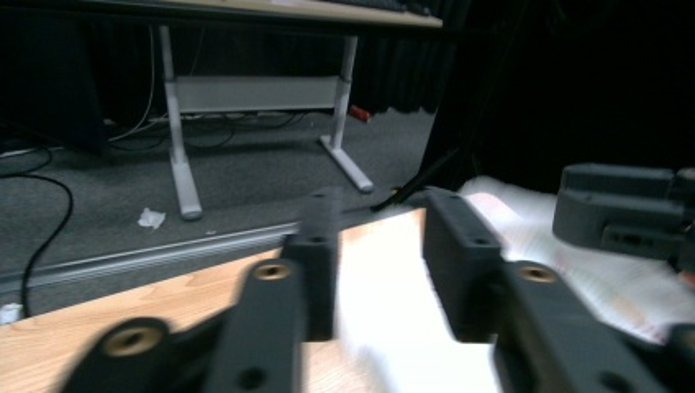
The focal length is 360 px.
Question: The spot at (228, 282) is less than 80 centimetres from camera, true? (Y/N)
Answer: Y

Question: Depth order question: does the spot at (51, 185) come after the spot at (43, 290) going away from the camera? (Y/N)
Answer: Y

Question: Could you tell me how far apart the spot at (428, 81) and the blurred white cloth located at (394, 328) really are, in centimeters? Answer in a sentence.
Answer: As the crow flies, the spot at (428, 81) to the blurred white cloth located at (394, 328) is 232.3 centimetres.

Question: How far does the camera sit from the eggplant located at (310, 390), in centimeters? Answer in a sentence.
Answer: I can't find the eggplant in this picture.

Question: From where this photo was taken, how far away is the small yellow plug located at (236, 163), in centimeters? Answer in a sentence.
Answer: I can't answer that: there isn't a small yellow plug in the photo.

